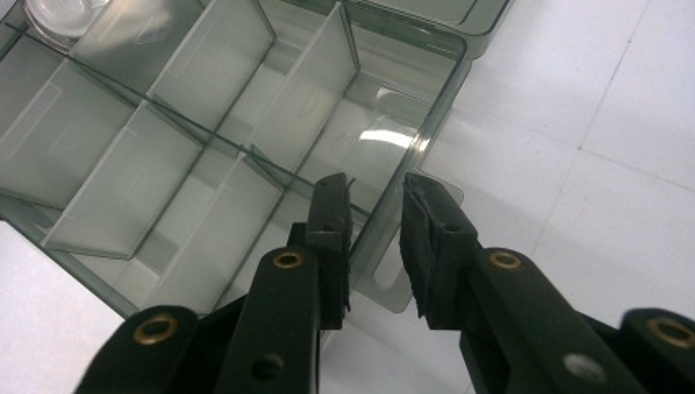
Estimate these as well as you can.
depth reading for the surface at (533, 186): 136 millimeters
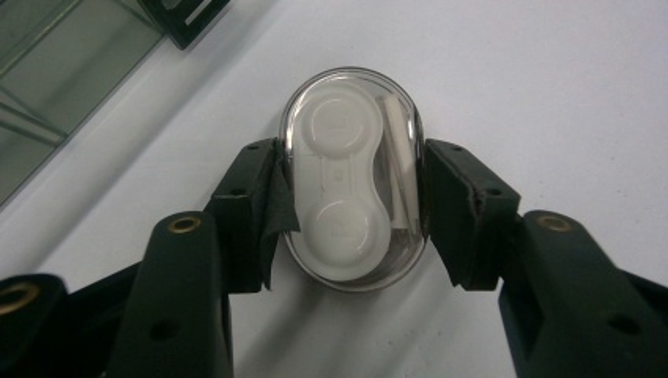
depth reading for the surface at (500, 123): 119 millimeters
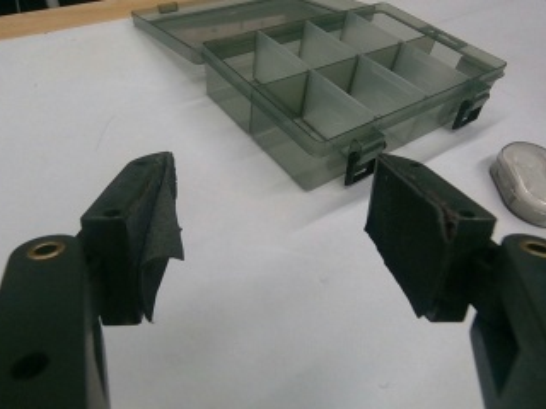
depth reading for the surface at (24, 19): 380 millimeters
